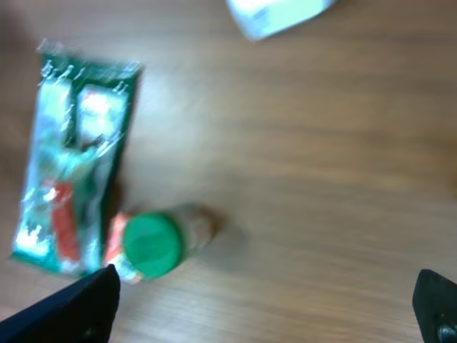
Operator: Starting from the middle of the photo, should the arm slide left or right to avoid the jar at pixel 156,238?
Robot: Right.
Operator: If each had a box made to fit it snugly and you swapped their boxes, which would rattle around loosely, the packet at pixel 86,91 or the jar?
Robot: The jar.
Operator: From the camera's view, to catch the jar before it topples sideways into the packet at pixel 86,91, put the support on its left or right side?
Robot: Left.
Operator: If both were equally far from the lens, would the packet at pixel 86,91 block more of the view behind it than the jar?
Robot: Yes.
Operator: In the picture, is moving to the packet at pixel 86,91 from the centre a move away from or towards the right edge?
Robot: Away from.
